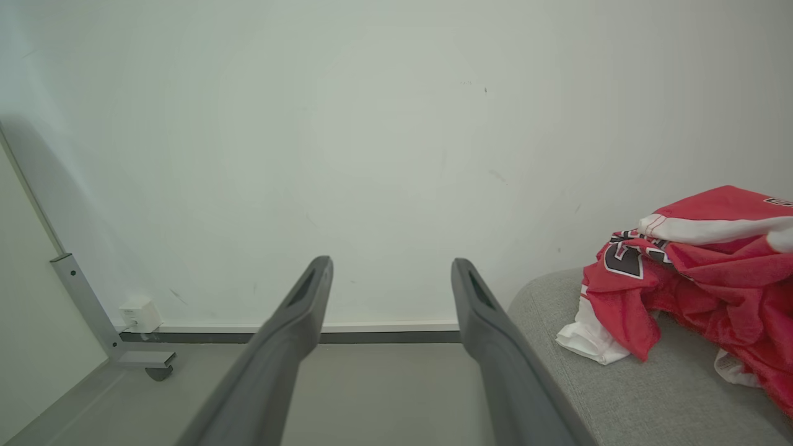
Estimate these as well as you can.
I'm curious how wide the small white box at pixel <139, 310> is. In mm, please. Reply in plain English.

The small white box at pixel <139, 310> is approximately 95 millimeters in width.

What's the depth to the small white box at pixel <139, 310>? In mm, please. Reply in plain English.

The estimated depth of the small white box at pixel <139, 310> from the camera is 870 millimeters.

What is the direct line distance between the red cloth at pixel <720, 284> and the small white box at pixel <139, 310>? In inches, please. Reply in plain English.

Going straight from the red cloth at pixel <720, 284> to the small white box at pixel <139, 310> covers 47.4 inches.

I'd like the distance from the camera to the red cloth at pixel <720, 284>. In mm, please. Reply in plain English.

From the lens, the red cloth at pixel <720, 284> is about 213 millimeters away.

